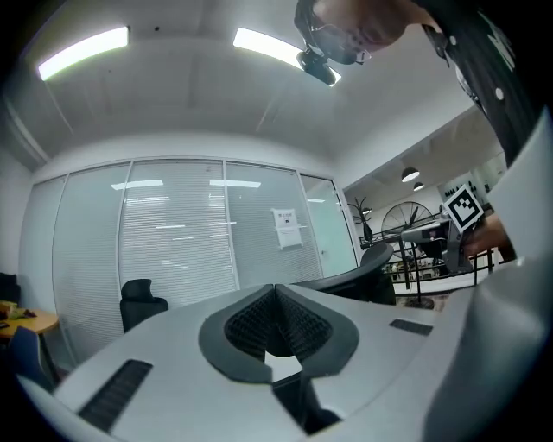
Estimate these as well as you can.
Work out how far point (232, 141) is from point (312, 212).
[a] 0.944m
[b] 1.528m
[b] 1.528m
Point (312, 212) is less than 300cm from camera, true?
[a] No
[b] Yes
[b] Yes
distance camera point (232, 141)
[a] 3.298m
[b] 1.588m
[b] 1.588m
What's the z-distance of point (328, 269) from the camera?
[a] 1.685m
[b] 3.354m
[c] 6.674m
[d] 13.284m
[a] 1.685m
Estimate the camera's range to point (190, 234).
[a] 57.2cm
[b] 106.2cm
[b] 106.2cm
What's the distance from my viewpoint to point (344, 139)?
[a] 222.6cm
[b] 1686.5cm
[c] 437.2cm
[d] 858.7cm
[a] 222.6cm
